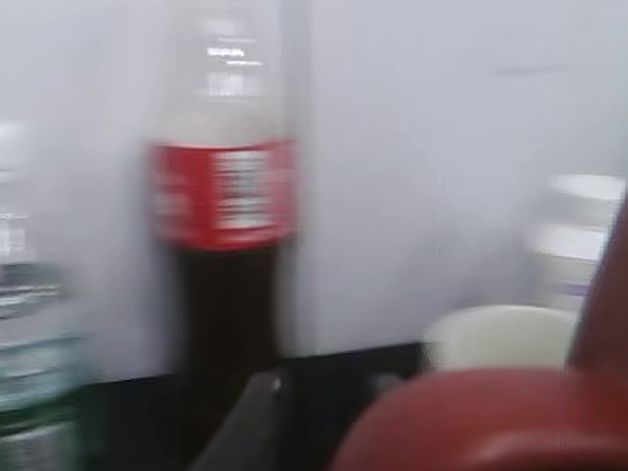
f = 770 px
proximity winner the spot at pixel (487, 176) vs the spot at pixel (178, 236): The spot at pixel (178, 236).
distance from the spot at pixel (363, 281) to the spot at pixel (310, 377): 6.5 cm.
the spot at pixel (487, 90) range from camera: 44.4 cm.
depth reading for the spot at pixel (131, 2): 37.2 cm.
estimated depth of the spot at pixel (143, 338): 43.0 cm.
